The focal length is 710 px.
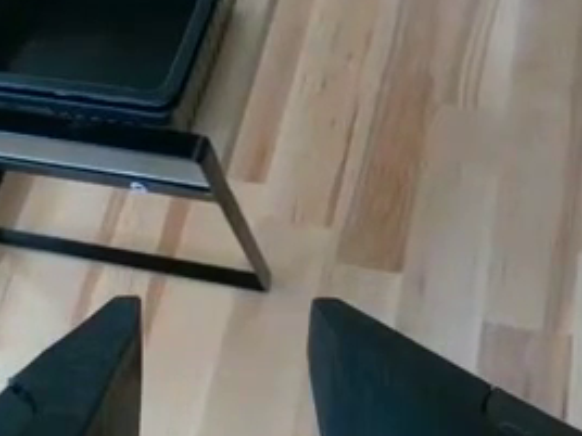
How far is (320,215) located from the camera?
43.8cm

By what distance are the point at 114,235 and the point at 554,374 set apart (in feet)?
0.864

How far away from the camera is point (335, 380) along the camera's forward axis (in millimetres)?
95

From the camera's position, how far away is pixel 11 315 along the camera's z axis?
1.397 ft

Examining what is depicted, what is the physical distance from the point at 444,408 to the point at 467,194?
37.4cm

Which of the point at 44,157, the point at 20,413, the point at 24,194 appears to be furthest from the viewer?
the point at 24,194

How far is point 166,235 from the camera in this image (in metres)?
0.442

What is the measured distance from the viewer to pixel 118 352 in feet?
0.265

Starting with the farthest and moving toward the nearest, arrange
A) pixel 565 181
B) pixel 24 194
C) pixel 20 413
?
pixel 24 194
pixel 565 181
pixel 20 413

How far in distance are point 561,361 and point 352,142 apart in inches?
6.79

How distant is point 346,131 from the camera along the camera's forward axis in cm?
46.4

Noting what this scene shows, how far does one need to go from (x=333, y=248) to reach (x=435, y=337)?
76mm

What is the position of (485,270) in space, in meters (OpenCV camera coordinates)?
(0.105, 0.029, 0.413)

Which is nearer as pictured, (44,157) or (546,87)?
(44,157)

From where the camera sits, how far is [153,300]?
0.422m

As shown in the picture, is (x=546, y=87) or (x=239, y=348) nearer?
(x=239, y=348)

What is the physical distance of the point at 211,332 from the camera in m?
0.410

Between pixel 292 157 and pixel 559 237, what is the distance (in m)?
0.160

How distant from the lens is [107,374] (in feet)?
0.244

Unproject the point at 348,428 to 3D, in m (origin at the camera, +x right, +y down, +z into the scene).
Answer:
(0.007, 0.026, 0.090)

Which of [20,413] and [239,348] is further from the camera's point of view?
[239,348]

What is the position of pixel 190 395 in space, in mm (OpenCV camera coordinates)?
(-58, 100, 394)

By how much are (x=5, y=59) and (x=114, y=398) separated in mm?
290
